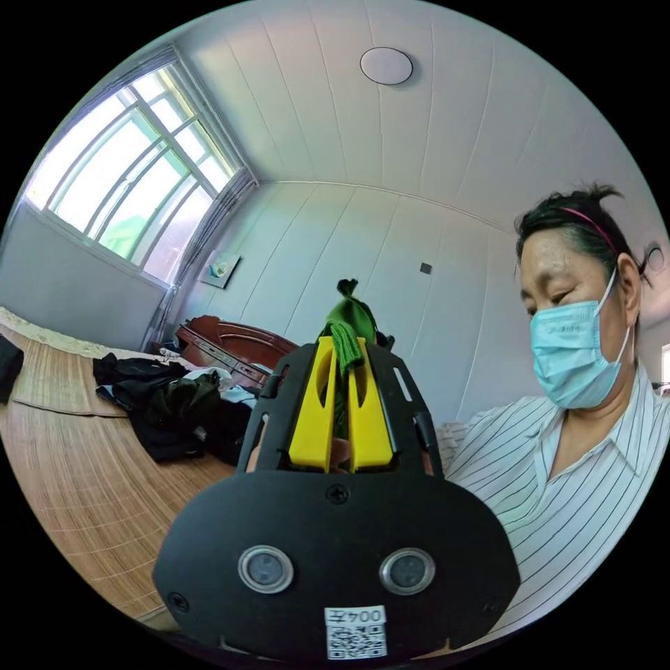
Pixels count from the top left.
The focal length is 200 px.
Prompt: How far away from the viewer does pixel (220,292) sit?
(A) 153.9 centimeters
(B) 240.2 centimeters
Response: B

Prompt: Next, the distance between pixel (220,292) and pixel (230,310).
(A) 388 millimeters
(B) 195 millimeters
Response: A

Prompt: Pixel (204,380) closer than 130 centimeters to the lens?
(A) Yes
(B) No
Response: A

